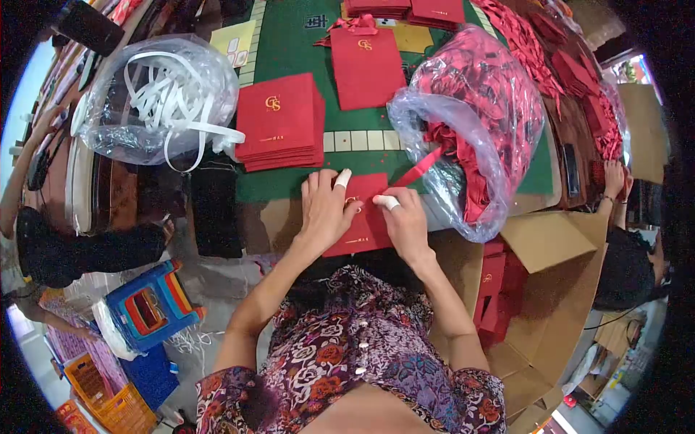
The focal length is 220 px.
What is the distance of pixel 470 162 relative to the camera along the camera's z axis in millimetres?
371

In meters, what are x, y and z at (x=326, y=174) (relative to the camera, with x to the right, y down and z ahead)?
(-0.019, -0.067, 0.366)

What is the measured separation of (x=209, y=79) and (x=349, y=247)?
379 millimetres

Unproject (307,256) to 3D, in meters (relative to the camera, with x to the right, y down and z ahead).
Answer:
(-0.048, 0.065, 0.348)

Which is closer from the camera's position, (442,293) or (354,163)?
(442,293)

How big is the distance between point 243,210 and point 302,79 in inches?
10.86

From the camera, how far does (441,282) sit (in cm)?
35.1

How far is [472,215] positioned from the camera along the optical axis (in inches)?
15.07

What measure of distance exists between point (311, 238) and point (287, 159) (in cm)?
13.6

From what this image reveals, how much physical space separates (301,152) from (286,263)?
7.03 inches

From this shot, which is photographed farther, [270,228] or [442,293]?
[270,228]

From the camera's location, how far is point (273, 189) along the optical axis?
415mm

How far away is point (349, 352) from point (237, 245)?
0.310 m

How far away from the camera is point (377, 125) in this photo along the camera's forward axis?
1.335ft

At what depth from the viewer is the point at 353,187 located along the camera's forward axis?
41.1 cm

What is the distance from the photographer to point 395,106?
370 mm

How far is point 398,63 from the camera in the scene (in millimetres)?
368

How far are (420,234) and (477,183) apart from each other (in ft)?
0.528

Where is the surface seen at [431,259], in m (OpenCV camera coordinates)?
(0.160, 0.075, 0.354)

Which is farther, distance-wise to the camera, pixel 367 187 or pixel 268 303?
pixel 367 187

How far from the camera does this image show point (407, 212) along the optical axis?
1.154ft
